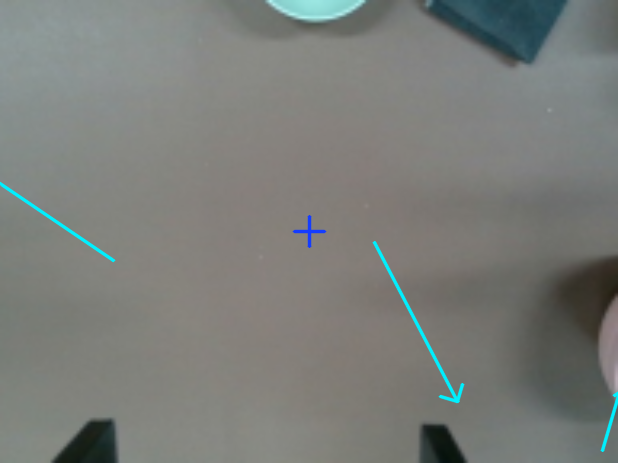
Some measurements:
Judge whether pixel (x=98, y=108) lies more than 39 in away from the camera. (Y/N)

N

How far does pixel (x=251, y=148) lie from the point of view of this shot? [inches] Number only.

19.6

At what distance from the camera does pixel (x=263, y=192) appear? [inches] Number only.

20.1

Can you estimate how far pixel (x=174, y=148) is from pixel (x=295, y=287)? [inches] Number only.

7.2

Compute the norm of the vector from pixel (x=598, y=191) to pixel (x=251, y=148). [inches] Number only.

13.6

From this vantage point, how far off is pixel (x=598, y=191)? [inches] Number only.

20.3

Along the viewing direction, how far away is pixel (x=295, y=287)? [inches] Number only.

21.1

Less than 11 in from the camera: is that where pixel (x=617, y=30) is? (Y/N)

N

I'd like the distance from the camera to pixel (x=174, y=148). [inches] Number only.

19.6

